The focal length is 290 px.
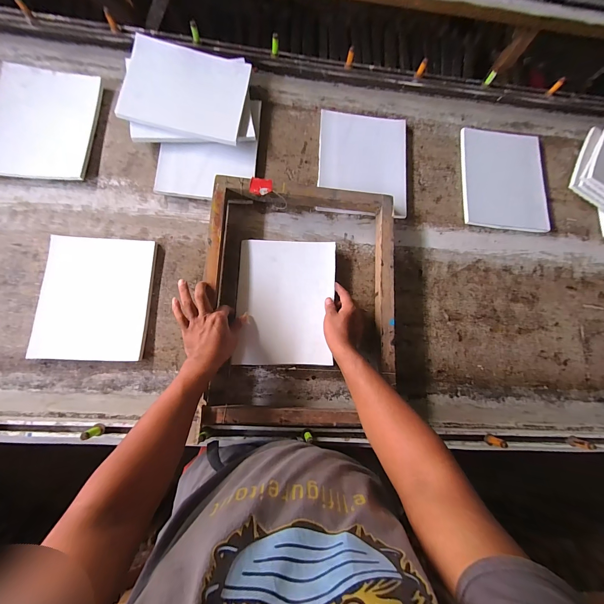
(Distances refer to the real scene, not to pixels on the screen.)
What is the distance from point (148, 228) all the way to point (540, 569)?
770mm

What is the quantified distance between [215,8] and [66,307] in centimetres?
128.2

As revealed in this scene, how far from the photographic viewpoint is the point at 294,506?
33.1cm

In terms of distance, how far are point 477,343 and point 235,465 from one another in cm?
56.9

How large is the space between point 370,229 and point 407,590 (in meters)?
0.617

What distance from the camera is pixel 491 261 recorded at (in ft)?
2.284

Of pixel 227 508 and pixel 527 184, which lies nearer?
pixel 227 508

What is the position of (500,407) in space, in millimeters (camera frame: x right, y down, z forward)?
(435, 231, 630)

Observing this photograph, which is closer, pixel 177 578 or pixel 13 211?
pixel 177 578

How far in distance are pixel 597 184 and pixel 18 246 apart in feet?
4.261

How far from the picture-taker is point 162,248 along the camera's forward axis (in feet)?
2.044

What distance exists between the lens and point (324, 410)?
567 millimetres

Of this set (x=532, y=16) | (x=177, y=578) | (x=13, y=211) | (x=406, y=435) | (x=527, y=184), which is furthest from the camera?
(x=532, y=16)

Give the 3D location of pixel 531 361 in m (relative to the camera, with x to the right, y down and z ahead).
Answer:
(0.523, 0.135, 0.656)

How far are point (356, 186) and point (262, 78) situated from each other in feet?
1.201

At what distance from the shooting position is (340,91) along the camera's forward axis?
0.735 metres

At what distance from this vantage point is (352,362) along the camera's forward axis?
51.1 cm

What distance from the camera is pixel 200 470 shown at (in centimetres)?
52.9

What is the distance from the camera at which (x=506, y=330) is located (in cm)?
66.7

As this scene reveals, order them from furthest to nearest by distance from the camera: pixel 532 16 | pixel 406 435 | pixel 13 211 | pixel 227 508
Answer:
pixel 532 16
pixel 13 211
pixel 406 435
pixel 227 508

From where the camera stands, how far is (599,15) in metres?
0.835

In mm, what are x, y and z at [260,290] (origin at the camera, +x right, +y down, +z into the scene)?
(-89, -24, 619)

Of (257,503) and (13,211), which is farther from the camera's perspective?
(13,211)
